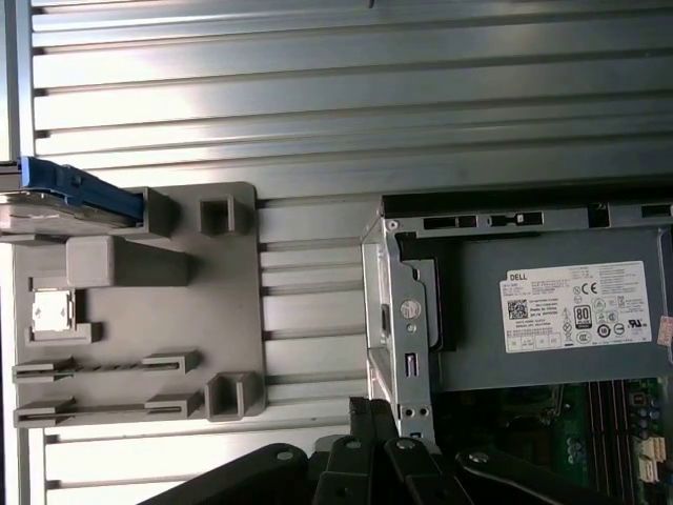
> is the disk @ <47, 214> behind the grey slotted fixture plate @ <226, 317> depth-wise
(Y/N)
N
> distance the disk @ <47, 214> and the grey slotted fixture plate @ <226, 317>
In inches, please.
approximately 6 in
> How far is pixel <363, 174> from me, looking through this camera in inches?
approximately 15 in
> Could you estimate how far pixel <303, 332> is from the camera in inches?
approximately 15 in
> please estimate depth for pixel <298, 425>
In inches, please.
approximately 15 in
> Calculate the distance from pixel <21, 308> to pixel <363, 174>. In inches, please.
approximately 13 in
> distance from camera to pixel <124, 372> in inches?
approximately 14 in
